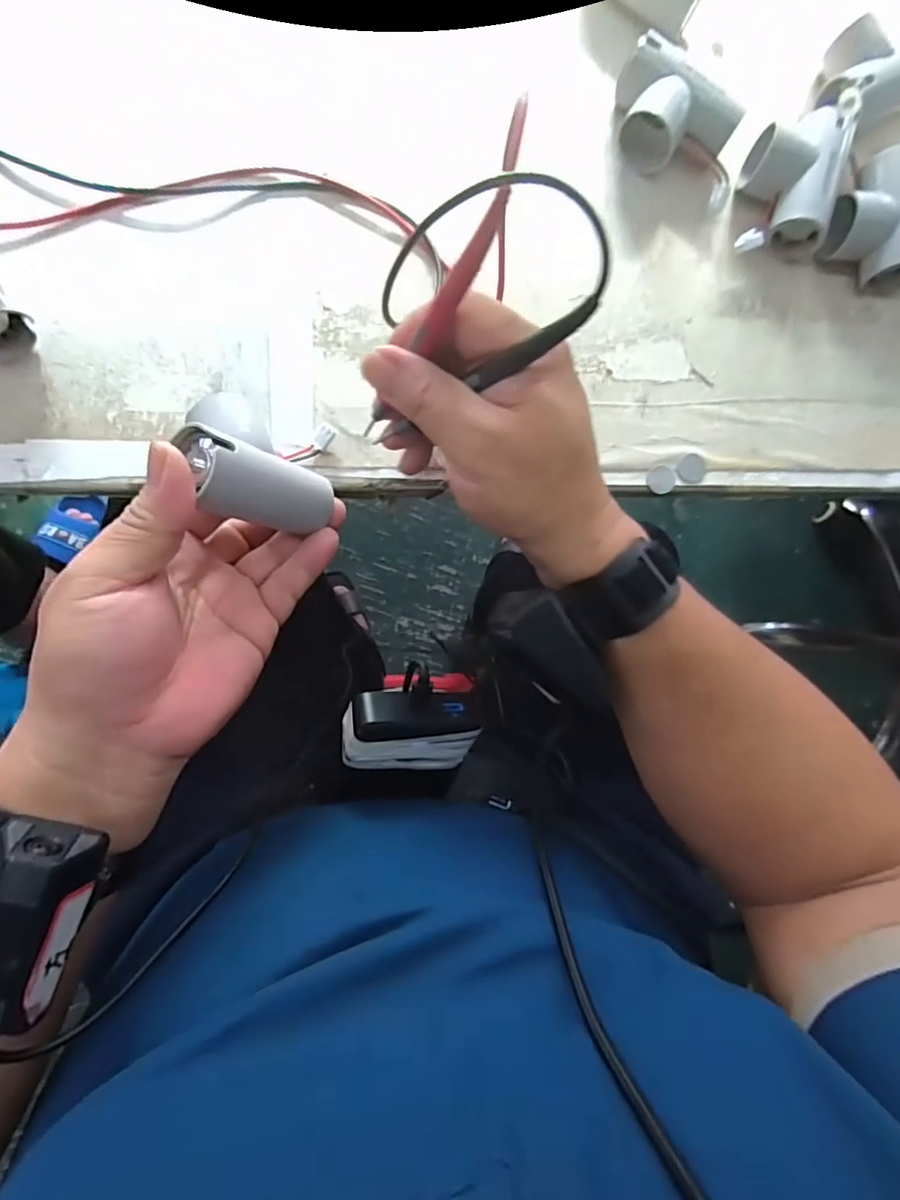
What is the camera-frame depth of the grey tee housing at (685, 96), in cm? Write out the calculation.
Edge pixels: (618, 77), (726, 144)
Actual size across the view ≈ 7.7 cm
Size in pixels = √((726 − 618)² + (144 − 77)²) = 127 px
Focal length ≈ 560 px
Distance = focal length × actual size / size in pixels = 560 × 7.7 / 127 = 34.0 cm
